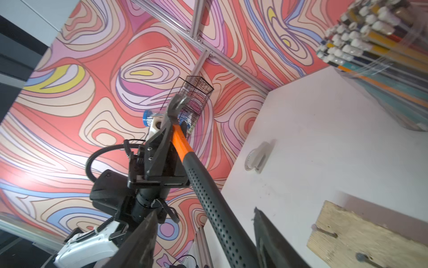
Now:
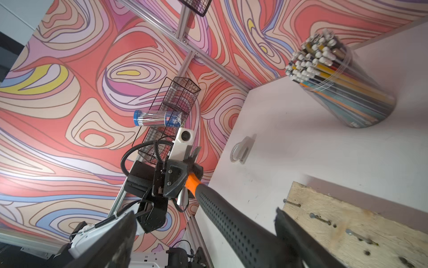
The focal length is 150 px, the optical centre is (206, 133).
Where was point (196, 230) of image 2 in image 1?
[204, 245]
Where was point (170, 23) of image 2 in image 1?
[185, 22]
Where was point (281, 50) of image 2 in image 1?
[307, 41]
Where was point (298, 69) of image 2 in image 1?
[337, 46]
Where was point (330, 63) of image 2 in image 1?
[391, 31]
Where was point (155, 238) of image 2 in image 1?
[161, 248]
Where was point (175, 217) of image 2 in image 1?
[182, 225]
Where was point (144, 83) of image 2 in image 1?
[157, 83]
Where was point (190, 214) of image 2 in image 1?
[199, 225]
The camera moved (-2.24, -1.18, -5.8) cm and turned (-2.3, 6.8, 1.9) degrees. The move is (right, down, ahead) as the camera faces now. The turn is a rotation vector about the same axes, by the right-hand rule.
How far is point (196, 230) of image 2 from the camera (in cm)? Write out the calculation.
Same point in image 1: (204, 245)
Lens distortion: small, but non-square pixels can throw off triangulation
Estimated depth: about 68.5 cm
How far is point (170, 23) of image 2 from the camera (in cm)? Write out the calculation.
Same point in image 1: (185, 22)
Lens distortion: small, but non-square pixels can throw off triangulation
Estimated depth: about 69.1 cm
